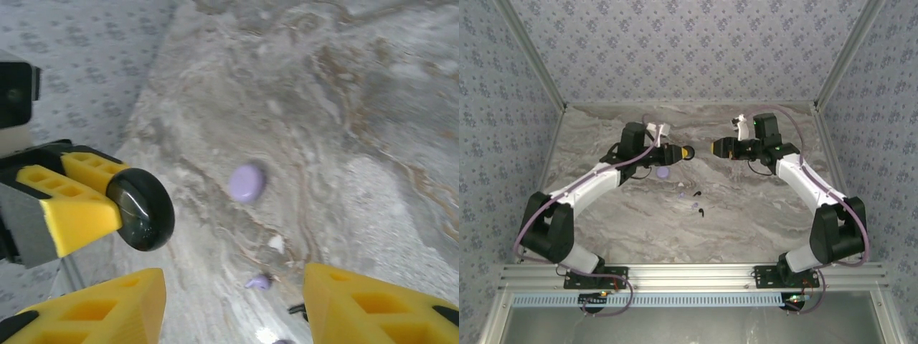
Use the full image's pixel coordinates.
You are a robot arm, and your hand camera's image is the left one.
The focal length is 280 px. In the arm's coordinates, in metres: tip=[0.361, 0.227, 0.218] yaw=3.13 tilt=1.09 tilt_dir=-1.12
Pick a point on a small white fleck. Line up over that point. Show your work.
Small white fleck: pixel (276, 244)
Where the gripper would land: (393, 296)
Offset right in the image ~ -0.107 m
Offset up in the image ~ 0.061 m
Image right, in the arm's axes = (cos(yaw), sin(yaw)) = (cos(3.13), sin(3.13)) = (-1.000, 0.012)
Image up, in the arm's axes = (-sin(yaw), cos(yaw)) = (-0.012, -1.000)
Move = offset right * image right + offset up * image up = -0.107 * (-1.000, 0.012) + 0.061 * (-0.012, -1.000) = (0.106, -0.062) m
New position = tip + move = (0.361, 0.227) + (0.106, -0.062) = (0.467, 0.165) m
Length of the move = sqrt(0.106**2 + (-0.062)**2) = 0.123 m
Already lined up (within 0.02 m)? 0.123 >= 0.02, so no
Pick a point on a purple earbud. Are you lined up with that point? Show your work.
Purple earbud: pixel (258, 282)
Where the gripper would land: (393, 296)
Offset right in the image ~ -0.130 m
Offset up in the image ~ 0.020 m
Image right, in the arm's axes = (cos(yaw), sin(yaw)) = (cos(3.13), sin(3.13)) = (-1.000, 0.012)
Image up, in the arm's axes = (-sin(yaw), cos(yaw)) = (-0.012, -1.000)
Move = offset right * image right + offset up * image up = -0.130 * (-1.000, 0.012) + 0.020 * (-0.012, -1.000) = (0.130, -0.022) m
New position = tip + move = (0.361, 0.227) + (0.130, -0.022) = (0.491, 0.205) m
Length of the move = sqrt(0.130**2 + (-0.022)**2) = 0.132 m
Lined up (within 0.02 m)? 0.132 >= 0.02, so no
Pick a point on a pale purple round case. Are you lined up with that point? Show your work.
Pale purple round case: pixel (247, 182)
Where the gripper would land: (393, 296)
Offset right in the image ~ -0.125 m
Offset up in the image ~ 0.135 m
Image right, in the arm's axes = (cos(yaw), sin(yaw)) = (cos(3.13), sin(3.13)) = (-1.000, 0.012)
Image up, in the arm's axes = (-sin(yaw), cos(yaw)) = (-0.012, -1.000)
Move = offset right * image right + offset up * image up = -0.125 * (-1.000, 0.012) + 0.135 * (-0.012, -1.000) = (0.123, -0.137) m
New position = tip + move = (0.361, 0.227) + (0.123, -0.137) = (0.484, 0.090) m
Length of the move = sqrt(0.123**2 + (-0.137)**2) = 0.184 m
Lined up (within 0.02 m)? 0.184 >= 0.02, so no
